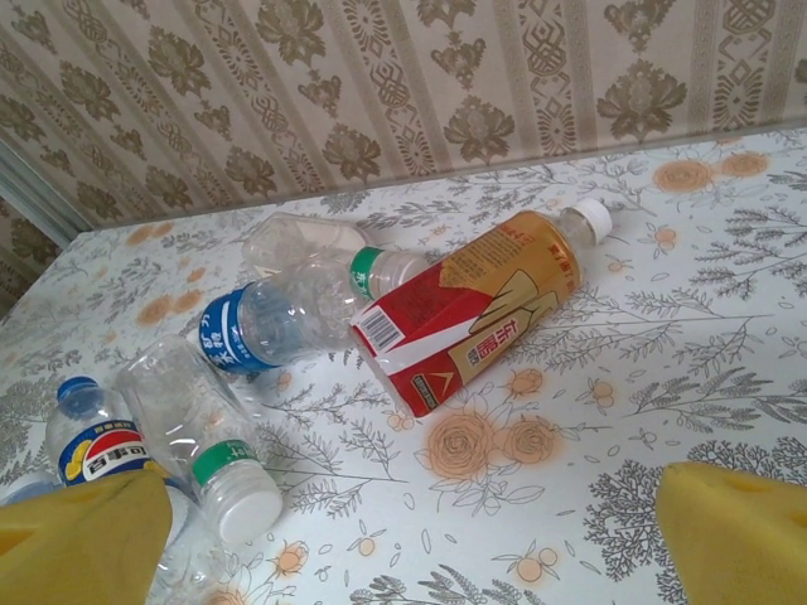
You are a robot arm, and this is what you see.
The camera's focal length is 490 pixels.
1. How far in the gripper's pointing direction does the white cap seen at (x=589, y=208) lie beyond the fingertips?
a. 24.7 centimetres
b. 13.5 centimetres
a. 24.7 centimetres
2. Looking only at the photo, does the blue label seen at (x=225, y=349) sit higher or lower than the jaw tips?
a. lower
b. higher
b. higher
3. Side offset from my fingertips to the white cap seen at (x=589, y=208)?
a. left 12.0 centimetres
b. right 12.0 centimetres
b. right 12.0 centimetres
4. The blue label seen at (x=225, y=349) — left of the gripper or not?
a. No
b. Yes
b. Yes
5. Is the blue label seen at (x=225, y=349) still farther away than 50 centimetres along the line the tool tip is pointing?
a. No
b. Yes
a. No
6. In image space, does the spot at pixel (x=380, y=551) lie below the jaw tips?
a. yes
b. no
a. yes
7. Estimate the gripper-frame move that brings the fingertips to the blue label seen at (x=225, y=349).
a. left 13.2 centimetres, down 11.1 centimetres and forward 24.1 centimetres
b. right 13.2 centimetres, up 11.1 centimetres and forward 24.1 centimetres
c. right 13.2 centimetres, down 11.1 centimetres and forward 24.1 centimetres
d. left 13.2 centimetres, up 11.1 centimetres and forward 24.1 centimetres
a. left 13.2 centimetres, down 11.1 centimetres and forward 24.1 centimetres
